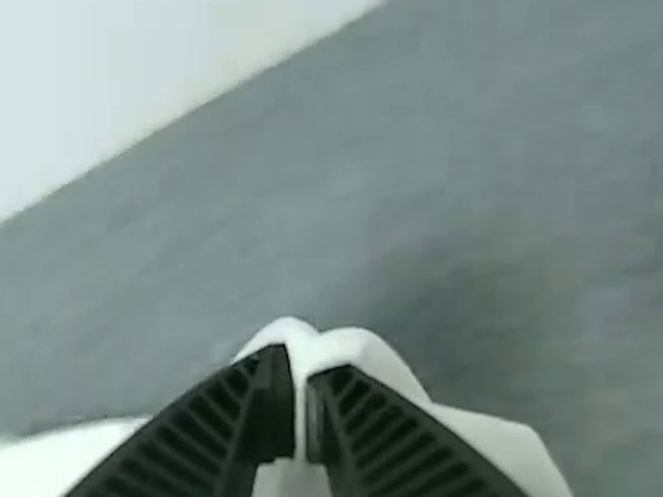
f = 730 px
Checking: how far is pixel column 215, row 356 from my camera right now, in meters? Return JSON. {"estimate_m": 0.366}
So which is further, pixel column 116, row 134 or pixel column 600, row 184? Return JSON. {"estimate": "pixel column 116, row 134"}
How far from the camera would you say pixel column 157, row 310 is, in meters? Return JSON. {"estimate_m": 0.390}
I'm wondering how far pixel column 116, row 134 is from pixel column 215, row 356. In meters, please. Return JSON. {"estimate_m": 0.171}
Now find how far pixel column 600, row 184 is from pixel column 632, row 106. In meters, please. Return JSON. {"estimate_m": 0.057}
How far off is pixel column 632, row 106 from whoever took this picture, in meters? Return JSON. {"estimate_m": 0.399}
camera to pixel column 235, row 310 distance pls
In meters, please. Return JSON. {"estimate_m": 0.379}
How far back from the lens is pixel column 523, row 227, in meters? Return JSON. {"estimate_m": 0.371}
